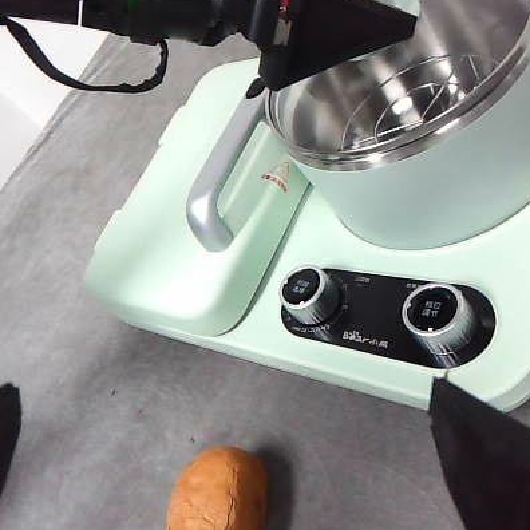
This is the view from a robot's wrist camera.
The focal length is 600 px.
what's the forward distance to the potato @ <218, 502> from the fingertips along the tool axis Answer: 7.1in or so.
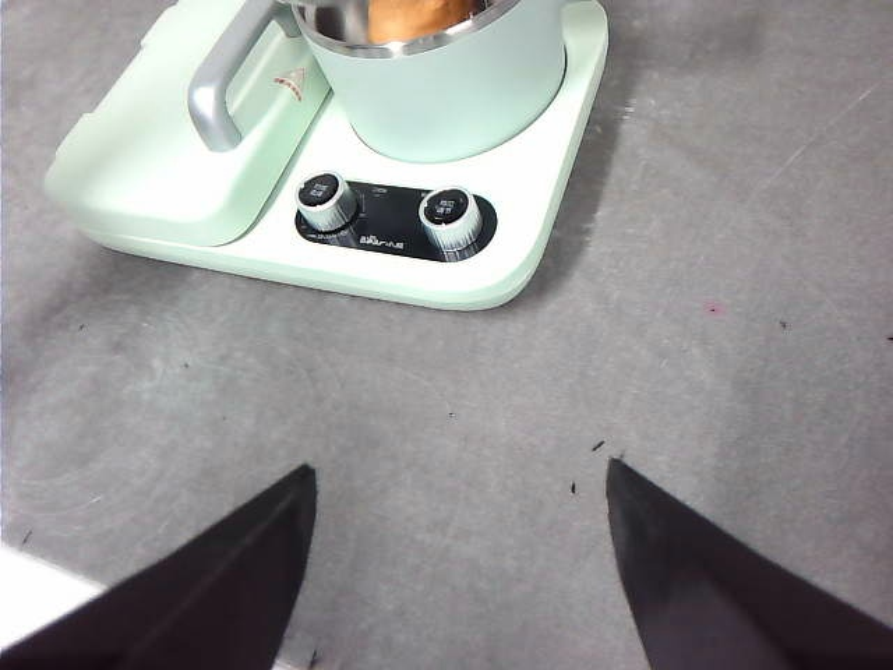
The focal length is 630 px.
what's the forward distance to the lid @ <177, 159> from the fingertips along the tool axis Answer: 12.6in or so.
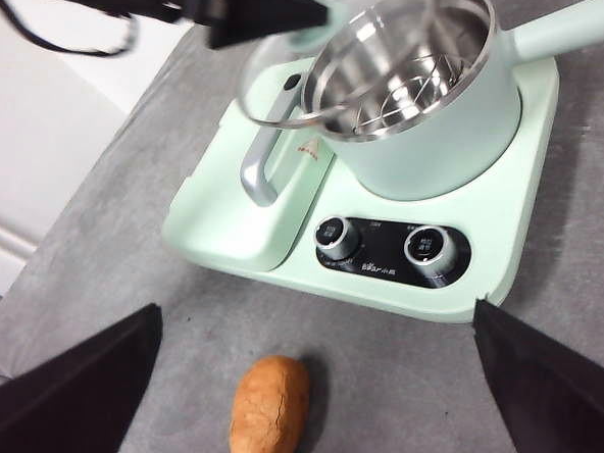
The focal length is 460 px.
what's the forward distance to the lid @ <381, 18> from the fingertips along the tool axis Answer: 11.4in or so.
